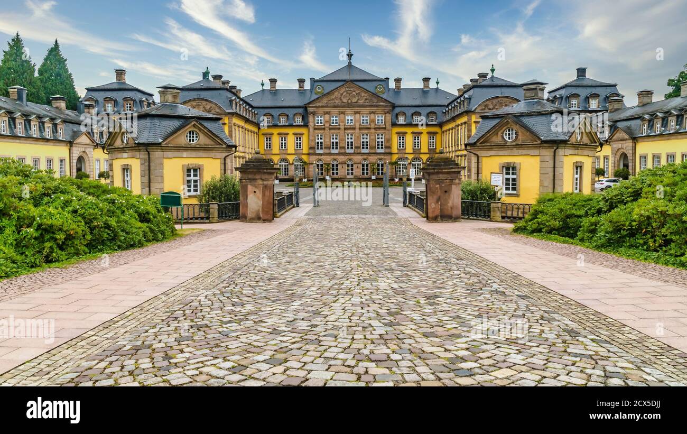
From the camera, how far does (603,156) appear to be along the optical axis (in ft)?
172

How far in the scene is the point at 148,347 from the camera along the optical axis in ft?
17.6

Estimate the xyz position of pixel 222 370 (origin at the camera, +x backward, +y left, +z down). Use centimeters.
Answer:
(-462, 108, 137)

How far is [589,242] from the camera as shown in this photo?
534 inches

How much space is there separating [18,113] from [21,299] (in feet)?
135

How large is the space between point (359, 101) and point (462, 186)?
150 ft

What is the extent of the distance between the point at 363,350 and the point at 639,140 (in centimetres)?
5080

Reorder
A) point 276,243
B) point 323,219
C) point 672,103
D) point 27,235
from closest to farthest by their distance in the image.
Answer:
point 27,235
point 276,243
point 323,219
point 672,103

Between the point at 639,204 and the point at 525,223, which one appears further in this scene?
the point at 525,223

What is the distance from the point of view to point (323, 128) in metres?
68.1

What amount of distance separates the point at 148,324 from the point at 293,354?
227 cm

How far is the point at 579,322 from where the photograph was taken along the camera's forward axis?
636 cm

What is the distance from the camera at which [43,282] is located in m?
8.89

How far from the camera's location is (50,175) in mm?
14438

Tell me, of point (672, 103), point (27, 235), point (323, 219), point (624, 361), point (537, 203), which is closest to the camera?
point (624, 361)

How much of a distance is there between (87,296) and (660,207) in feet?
38.7

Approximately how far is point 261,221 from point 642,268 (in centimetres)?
1405

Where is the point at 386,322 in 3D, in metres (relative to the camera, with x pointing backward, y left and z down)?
(-6.27, -0.52, 1.27)

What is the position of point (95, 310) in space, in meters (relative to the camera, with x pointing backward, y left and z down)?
(-6.92, 3.31, 1.24)

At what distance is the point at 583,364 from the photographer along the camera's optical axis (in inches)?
190

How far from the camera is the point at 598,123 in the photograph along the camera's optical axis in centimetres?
5188

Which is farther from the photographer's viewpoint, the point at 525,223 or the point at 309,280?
the point at 525,223

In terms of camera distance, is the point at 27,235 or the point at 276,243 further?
the point at 276,243
